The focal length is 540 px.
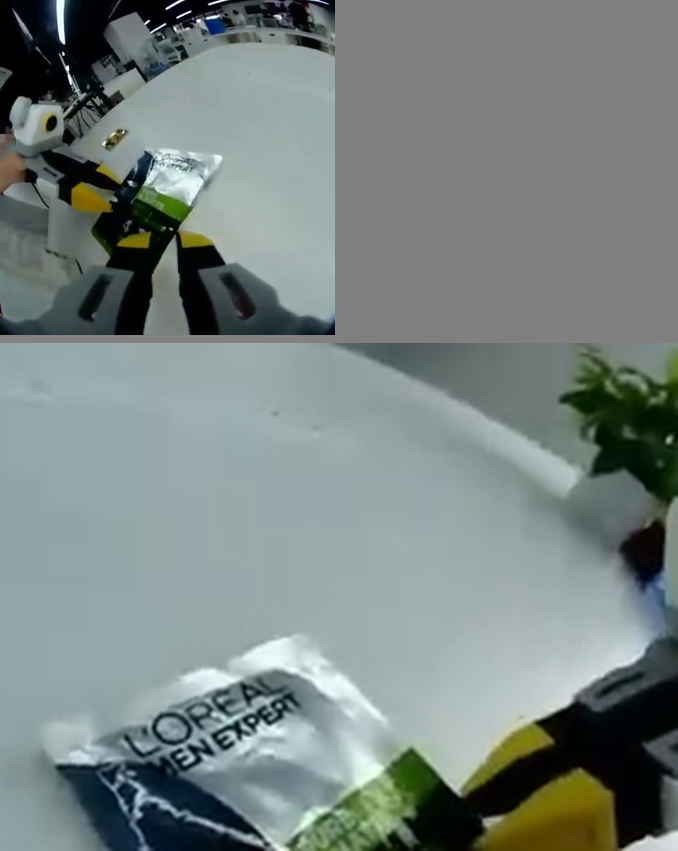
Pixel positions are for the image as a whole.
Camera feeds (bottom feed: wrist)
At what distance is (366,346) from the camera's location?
9.414ft

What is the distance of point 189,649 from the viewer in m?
0.184

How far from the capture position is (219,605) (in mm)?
211

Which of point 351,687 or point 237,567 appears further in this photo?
point 237,567

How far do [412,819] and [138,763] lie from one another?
92mm

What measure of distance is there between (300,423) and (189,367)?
12.3 cm

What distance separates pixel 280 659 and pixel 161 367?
348 mm

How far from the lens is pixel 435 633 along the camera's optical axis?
0.280 m

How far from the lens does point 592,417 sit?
790 mm

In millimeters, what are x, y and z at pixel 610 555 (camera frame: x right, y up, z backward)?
(438, 90, -800)

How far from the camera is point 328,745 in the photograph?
18.0 centimetres

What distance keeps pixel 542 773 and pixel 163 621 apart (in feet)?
0.489

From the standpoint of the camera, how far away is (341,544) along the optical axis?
0.303 meters

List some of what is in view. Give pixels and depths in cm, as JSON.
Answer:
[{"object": "potted plant", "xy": [658, 428], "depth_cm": 73.8}]

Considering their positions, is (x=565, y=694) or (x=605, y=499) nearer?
(x=565, y=694)

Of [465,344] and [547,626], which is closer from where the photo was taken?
[547,626]

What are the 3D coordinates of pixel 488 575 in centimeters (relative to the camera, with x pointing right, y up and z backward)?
(11.0, 1.9, -38.9)

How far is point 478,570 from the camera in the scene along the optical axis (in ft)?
1.262
